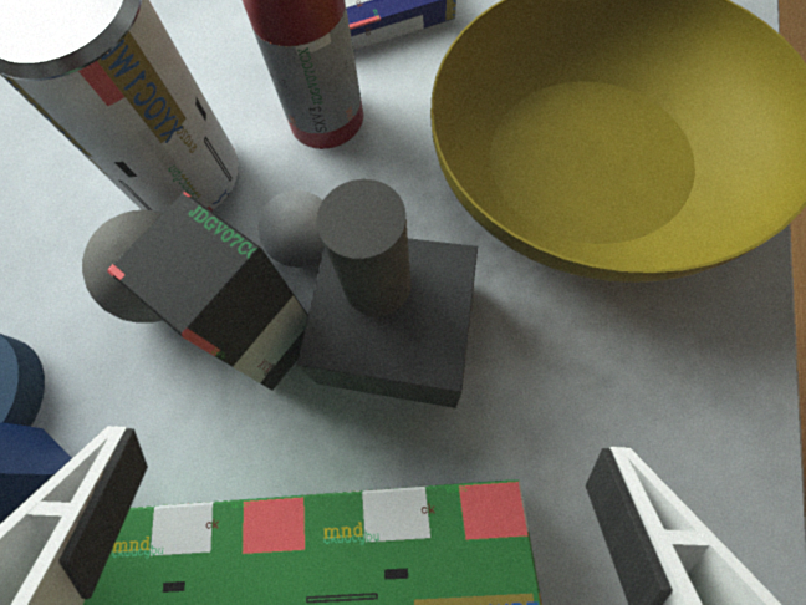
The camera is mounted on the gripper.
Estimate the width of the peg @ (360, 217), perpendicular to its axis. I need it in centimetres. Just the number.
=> 2.9
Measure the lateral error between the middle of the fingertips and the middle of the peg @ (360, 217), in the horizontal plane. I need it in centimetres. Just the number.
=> 7.3
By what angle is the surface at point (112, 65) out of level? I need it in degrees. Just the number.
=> 90
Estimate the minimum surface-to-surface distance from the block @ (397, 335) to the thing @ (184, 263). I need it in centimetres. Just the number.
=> 0.4
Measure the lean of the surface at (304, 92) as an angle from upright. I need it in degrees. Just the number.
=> 0
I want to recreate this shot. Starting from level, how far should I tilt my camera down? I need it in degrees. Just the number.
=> 71
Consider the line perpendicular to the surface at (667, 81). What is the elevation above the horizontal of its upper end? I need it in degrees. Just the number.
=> 58
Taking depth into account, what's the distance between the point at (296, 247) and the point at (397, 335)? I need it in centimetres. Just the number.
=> 7.0
